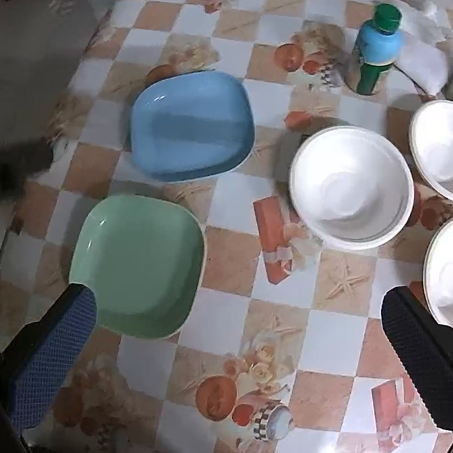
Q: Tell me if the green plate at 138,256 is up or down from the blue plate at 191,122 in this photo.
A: down
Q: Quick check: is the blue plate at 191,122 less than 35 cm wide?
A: yep
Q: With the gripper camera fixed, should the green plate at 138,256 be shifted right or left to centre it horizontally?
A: right
